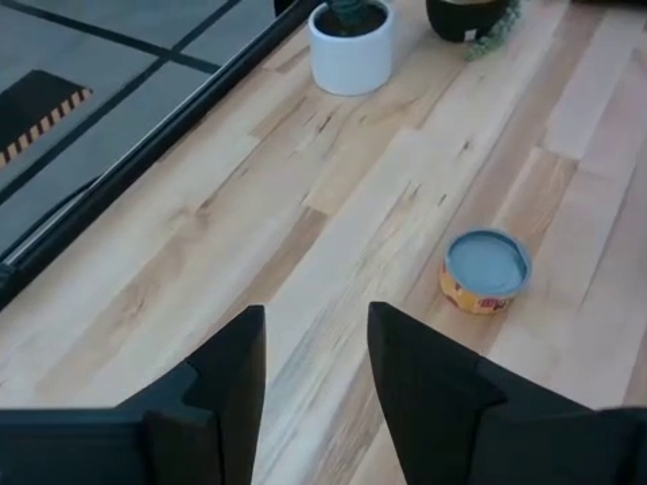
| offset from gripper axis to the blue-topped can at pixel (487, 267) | right by 159 mm, then down by 79 mm |
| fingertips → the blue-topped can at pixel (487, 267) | 288 mm |
